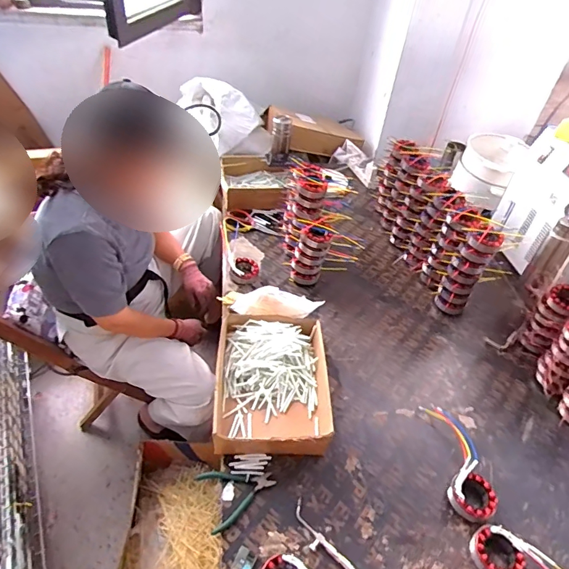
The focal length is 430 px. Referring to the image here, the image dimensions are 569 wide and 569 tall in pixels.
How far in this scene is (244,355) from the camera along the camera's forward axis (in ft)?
3.32

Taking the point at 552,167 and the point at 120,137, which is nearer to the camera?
the point at 120,137

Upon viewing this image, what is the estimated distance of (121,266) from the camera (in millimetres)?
1048

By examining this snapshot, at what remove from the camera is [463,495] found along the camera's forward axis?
0.84 meters

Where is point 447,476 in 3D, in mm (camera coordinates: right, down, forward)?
(343, 403, 899)

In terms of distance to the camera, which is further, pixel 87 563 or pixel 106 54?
pixel 106 54

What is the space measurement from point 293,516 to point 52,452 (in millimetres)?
1021

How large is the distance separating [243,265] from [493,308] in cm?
74.6

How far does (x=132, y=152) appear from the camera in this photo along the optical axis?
103.4 cm

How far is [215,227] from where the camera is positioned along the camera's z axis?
1.40 m

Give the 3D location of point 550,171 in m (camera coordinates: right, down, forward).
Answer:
(0.745, -0.315, 1.195)

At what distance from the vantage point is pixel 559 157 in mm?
1171

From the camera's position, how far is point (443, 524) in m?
0.83

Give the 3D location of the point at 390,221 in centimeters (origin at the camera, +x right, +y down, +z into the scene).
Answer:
(36.6, -21.7, 147.9)

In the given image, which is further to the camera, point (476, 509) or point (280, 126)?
point (280, 126)

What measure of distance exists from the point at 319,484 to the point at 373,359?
363 mm

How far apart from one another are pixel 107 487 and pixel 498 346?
1.27 m

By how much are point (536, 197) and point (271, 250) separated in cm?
79.5

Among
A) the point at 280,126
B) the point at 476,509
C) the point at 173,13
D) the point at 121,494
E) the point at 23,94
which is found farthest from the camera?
the point at 23,94

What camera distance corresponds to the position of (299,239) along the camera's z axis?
1.20 meters

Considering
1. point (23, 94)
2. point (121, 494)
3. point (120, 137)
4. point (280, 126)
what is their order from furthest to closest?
1. point (23, 94)
2. point (280, 126)
3. point (121, 494)
4. point (120, 137)

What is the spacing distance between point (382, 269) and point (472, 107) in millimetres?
860

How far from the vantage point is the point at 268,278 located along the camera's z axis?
130.4 cm
